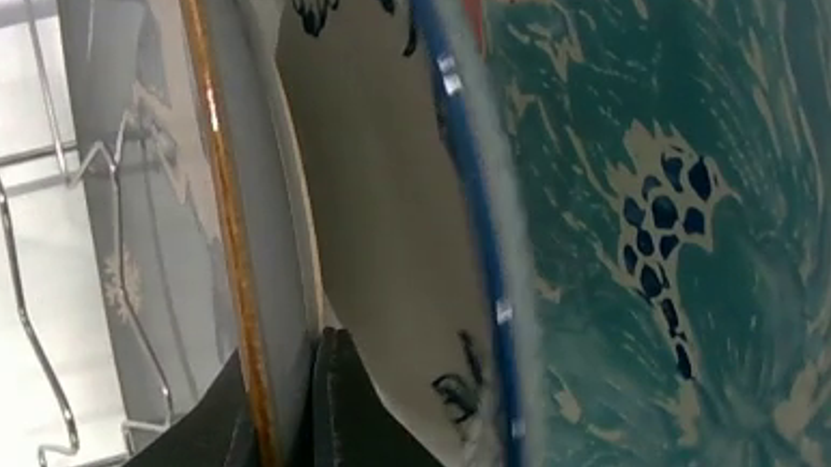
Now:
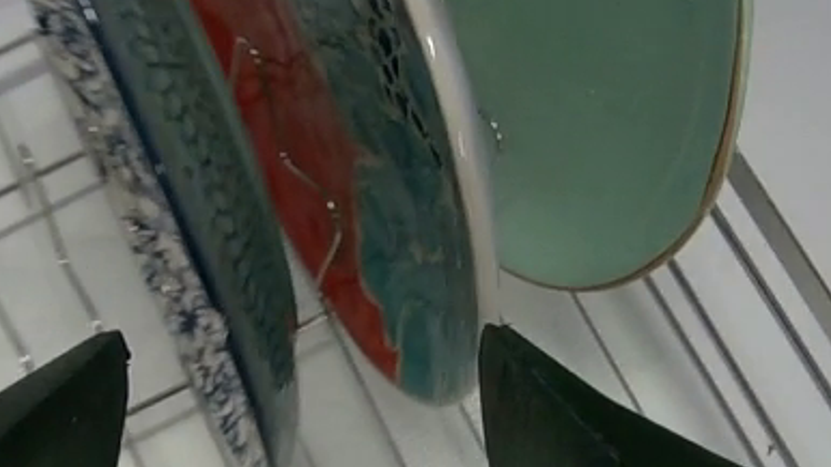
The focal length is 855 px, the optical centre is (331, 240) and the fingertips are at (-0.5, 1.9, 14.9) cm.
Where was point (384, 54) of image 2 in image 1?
[652, 221]
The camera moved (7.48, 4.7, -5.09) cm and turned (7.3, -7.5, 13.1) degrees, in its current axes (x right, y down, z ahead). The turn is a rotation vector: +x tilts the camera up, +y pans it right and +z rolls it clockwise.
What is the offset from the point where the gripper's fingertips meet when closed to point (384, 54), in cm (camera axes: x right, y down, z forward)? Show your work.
In image 1: (652, 221)
Lens distortion: small
With the camera's turn undone = (652, 221) rotated by (-7.3, 7.5, -13.1) degrees = (785, 241)
Disparity in x = 785 - 384 = 401 px
Pixels from centre = 785 - 331 = 454 px
Depth = (focal length * move right - pixels from centre * move ahead) / disparity = (855 * 7.48 - 454 * (-5.09)) / 401 = (6395.4 - (-2310.86)) / 401 = 8706.26 / 401 = 21.7 cm
Right of the camera = (x - centre x) * depth / focal length = (384 - 331) * 21.7 / 855 = 1.3 cm
Down from the camera = (y - centre y) * depth / focal length = (54 - 240) * 21.7 / 855 = -4.7 cm
Offset = (right, down, depth) - fingertips = (1.3, -4.7, 21.7) - (-0.5, 1.9, 14.9) = (1.8, -6.6, 6.8) cm
Is that point where the fingertips would close? no
